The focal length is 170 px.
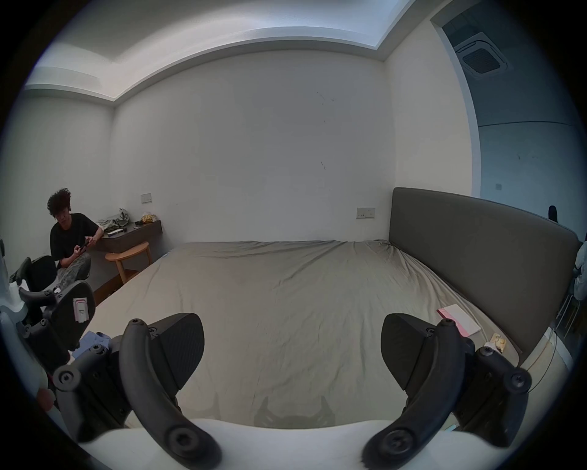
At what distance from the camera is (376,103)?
1.158m

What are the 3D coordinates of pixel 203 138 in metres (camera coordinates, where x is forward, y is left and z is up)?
(1.248, 0.796, 0.852)

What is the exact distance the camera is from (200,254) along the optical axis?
1.245m

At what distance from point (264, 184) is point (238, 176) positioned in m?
0.241

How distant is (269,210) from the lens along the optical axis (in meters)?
1.441

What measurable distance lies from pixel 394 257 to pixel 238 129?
1606mm

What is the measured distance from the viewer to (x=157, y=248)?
5.078 feet

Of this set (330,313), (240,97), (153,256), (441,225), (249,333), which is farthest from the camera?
(153,256)

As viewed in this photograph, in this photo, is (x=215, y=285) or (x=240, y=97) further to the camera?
(x=240, y=97)

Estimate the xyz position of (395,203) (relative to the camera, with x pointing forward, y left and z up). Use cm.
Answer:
(133.5, -88.5, 28.2)

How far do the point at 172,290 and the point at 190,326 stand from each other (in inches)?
37.35

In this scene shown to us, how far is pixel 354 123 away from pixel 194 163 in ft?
4.723

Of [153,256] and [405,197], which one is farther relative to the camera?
[153,256]

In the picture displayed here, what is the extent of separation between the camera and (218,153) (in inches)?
50.90

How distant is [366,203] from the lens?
4.677ft

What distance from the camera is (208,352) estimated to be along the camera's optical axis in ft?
1.484

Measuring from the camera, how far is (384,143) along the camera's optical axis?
4.162 ft

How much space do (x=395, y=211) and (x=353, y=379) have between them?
1.358 m

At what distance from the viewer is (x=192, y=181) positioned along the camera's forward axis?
53.41 inches

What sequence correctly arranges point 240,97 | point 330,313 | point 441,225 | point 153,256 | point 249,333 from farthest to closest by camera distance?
1. point 153,256
2. point 240,97
3. point 441,225
4. point 330,313
5. point 249,333

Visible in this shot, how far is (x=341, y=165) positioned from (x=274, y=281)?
3.474 ft

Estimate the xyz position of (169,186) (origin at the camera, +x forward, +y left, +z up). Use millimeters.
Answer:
(1360, 1197, 475)
